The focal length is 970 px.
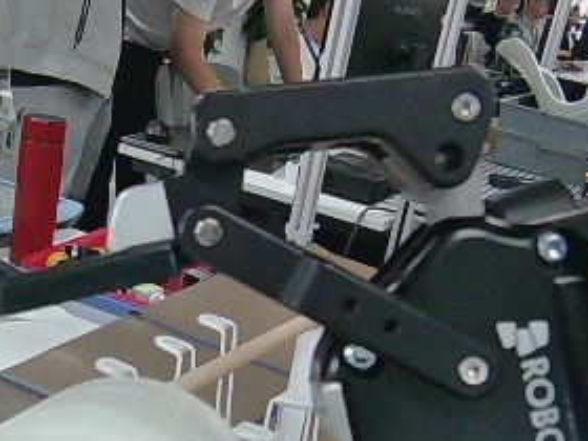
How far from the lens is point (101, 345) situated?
102.3cm

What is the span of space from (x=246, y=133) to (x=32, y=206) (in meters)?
1.26

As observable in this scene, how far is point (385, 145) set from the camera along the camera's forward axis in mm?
192

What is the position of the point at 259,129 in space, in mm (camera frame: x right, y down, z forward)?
(-7, -17, 187)

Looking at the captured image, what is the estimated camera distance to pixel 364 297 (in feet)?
0.60

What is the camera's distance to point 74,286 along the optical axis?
179 millimetres

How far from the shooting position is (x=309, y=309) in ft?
0.60

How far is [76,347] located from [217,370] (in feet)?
1.42

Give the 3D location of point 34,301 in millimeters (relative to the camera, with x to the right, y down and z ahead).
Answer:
(-48, 15, 178)

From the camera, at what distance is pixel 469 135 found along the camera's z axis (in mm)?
194

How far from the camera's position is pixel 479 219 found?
19.7 centimetres

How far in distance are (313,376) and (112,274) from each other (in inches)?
1.82

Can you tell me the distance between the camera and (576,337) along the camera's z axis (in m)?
0.19

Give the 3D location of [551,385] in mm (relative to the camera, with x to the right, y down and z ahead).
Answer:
(50, 32, 192)

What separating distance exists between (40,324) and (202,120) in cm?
109.7

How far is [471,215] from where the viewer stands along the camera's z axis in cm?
19.9
